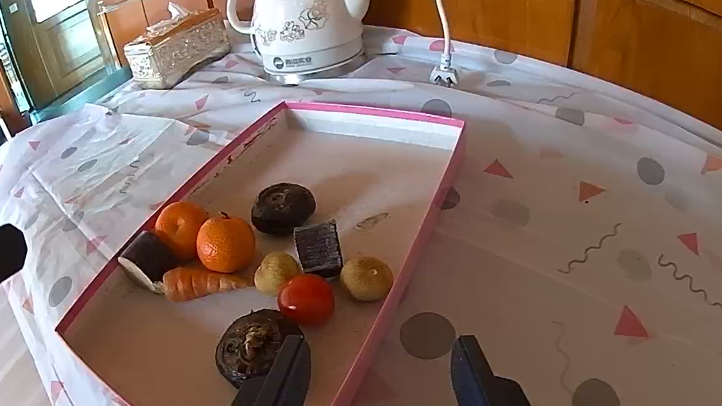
(1) Where would you grab the orange carrot at 185,283, its left or right side, to pull it in toward the middle of the image?
Solution: right
(2) If this photo were flipped left-to-right, on which side would the orange carrot at 185,283 appear, left or right?
Solution: right
(3) A time-of-flight sensor at the camera times light round trips. Which gives the longer round trip: the red tomato at 305,300 or the kettle at 305,25?
Solution: the kettle
